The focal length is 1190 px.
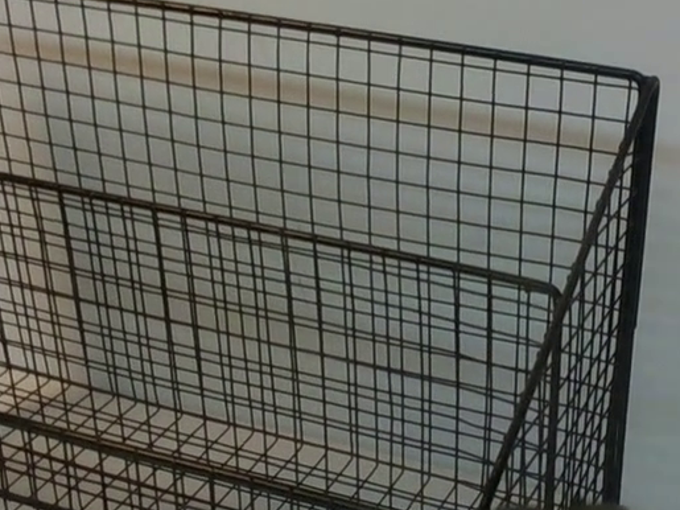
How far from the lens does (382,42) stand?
49.3cm

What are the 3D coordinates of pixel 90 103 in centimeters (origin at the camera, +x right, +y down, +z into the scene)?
(-12.0, -7.3, 61.3)

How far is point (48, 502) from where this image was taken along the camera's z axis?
60.7cm

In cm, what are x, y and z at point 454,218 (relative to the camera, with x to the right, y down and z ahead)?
(5.2, -1.7, 54.5)

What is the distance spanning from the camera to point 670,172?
490 mm

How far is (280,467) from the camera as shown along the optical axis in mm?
619

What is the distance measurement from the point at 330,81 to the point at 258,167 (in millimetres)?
63

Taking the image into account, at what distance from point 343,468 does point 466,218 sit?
0.506ft

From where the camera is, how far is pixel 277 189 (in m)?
0.584

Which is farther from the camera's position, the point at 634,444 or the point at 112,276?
the point at 112,276

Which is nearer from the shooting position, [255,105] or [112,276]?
[255,105]

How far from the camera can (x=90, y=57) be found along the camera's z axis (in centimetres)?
60.1

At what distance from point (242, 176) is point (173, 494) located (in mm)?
159

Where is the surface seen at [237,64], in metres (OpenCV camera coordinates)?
(-0.046, -0.087, 0.564)

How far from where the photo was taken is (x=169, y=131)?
1.963 feet

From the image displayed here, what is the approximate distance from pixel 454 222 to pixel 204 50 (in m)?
0.140

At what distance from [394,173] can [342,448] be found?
16.0 centimetres

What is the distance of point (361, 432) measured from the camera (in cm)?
62.0

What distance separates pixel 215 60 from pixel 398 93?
0.300 ft

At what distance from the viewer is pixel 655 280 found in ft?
1.694

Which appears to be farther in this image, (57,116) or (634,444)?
(57,116)
